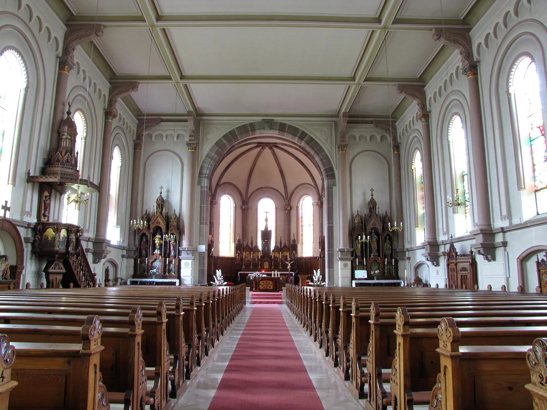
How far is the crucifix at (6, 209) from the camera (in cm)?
933.6
